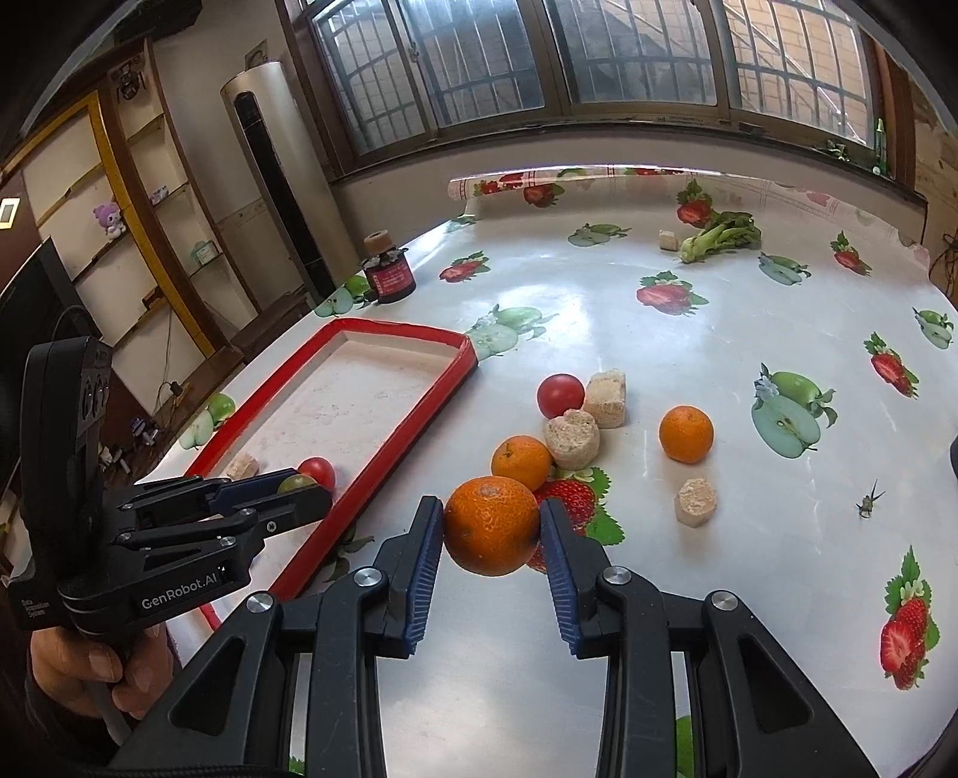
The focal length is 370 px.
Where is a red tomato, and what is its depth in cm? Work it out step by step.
Pixel: (560, 392)
Edges: (537, 402), (582, 386)
Size in pixels = √((582 − 537)² + (402 − 386)²) = 48 px
Real size ≈ 3.2 cm
Distance = focal length × real size / size in pixels = 370 × 3.2 / 48 = 24.7 cm
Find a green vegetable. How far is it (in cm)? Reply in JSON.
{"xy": [730, 228], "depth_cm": 36.6}
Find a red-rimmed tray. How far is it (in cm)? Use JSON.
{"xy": [211, 460], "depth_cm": 29.8}
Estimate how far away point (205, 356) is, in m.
1.663
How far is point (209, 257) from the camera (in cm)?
142.9
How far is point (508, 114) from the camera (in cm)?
116.3
